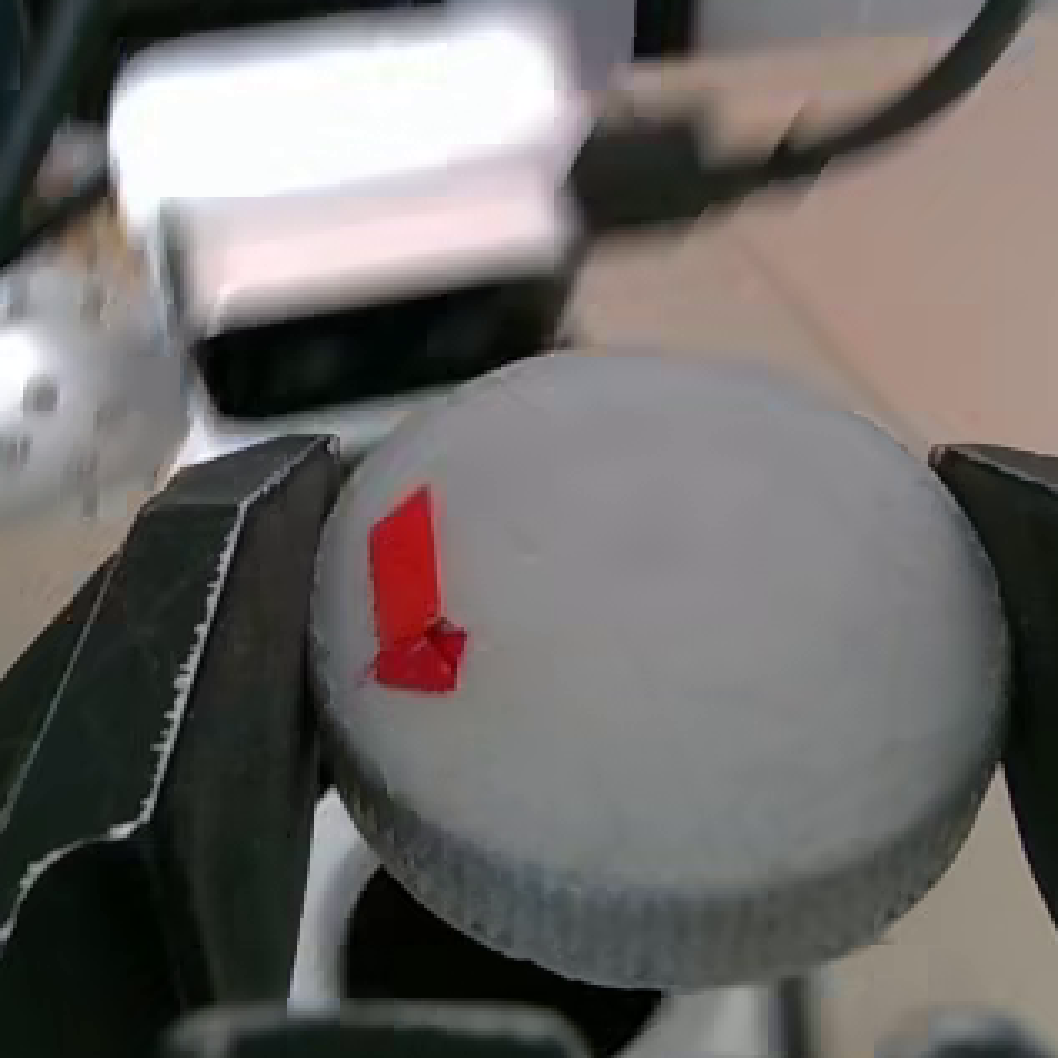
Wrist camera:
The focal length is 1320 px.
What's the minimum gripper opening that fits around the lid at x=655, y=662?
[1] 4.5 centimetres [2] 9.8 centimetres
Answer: [1] 4.5 centimetres
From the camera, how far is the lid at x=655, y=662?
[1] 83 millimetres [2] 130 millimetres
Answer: [1] 83 millimetres
